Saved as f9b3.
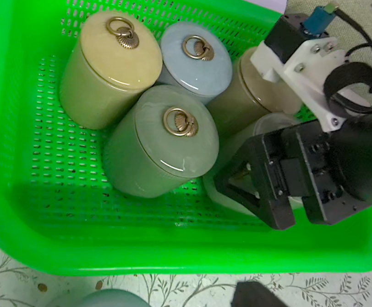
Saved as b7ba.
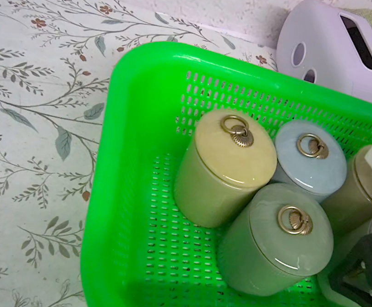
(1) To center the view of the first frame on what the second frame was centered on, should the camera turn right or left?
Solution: Left
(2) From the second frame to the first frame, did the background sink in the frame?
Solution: No
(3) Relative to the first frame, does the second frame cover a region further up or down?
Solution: Up
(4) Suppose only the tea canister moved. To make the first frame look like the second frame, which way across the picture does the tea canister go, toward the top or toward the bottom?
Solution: Toward the bottom
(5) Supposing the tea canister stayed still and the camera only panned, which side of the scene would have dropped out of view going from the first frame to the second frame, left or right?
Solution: Right
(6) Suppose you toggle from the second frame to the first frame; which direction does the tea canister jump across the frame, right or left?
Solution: Left
